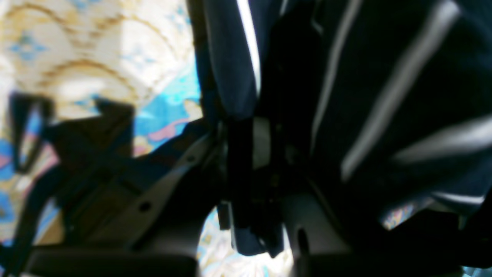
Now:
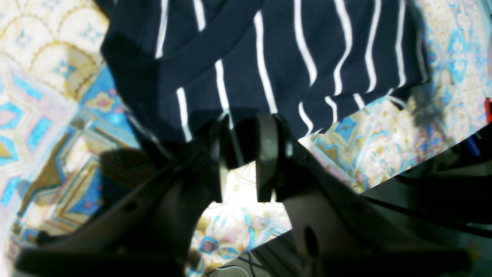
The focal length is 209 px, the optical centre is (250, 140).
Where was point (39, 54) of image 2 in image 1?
[55, 75]
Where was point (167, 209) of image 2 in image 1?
on the gripper
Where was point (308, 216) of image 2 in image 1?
on the gripper
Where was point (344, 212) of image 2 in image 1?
on the gripper
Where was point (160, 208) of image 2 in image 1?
on the gripper
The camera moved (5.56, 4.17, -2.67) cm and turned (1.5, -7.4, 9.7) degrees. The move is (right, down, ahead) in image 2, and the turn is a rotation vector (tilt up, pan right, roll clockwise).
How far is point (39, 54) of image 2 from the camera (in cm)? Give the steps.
In image 1: (55, 75)
Lens distortion: too large to triangulate
Depth by eye ≈ 12.8 cm
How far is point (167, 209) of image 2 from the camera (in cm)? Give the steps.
In image 1: it moves with the camera, so can't triangulate
Depth by eye ≈ 6.8 cm
